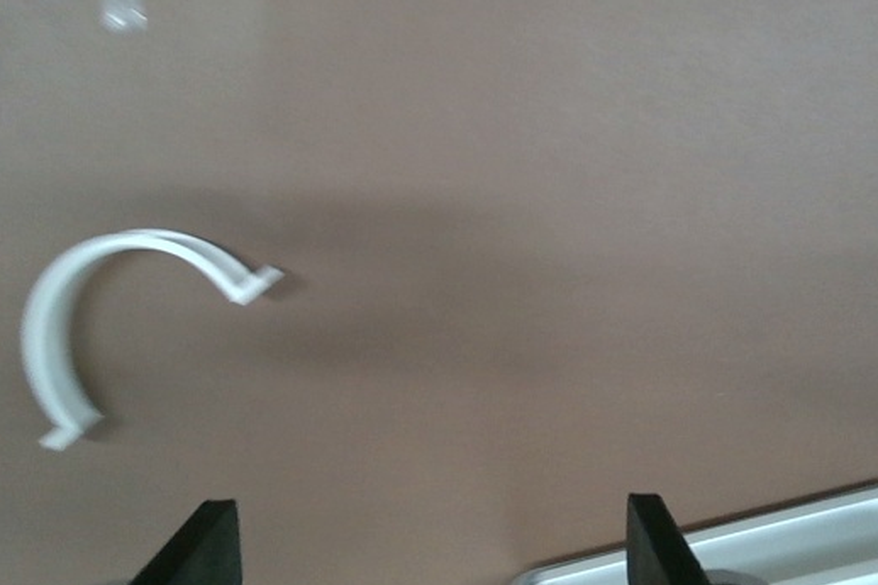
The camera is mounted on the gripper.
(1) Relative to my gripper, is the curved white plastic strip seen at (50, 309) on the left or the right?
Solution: left
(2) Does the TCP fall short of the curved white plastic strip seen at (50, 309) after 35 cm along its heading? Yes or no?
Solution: No
